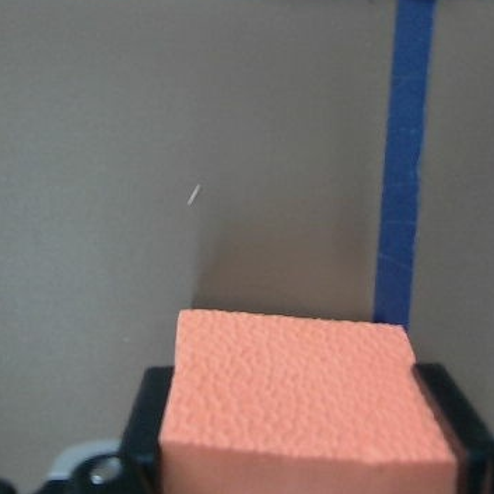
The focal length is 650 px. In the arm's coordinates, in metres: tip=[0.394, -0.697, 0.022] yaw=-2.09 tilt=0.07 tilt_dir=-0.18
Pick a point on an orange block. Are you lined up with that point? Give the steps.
Orange block: pixel (290, 407)
Spot straight below the gripper: (293, 399)
Offset right in the picture ≈ -0.001 m
Offset up in the picture ≈ 0.008 m
Picture right, in the arm's axes = (cos(yaw), sin(yaw)) = (cos(-2.09), sin(-2.09)) = (-0.496, -0.868)
Picture up, in the arm's axes = (-sin(yaw), cos(yaw)) = (0.868, -0.496)
Move = offset right × picture right + offset up × picture up = -0.001 × (-0.496, -0.868) + 0.008 × (0.868, -0.496) = (0.007, -0.003) m
Target = tip + move = (0.394, -0.697) + (0.007, -0.003) = (0.401, -0.700) m
Distance to move = √(0.007² + (-0.003)²) = 0.008 m
Lined up (within 0.02 m)? 0.008 < 0.02, so yes
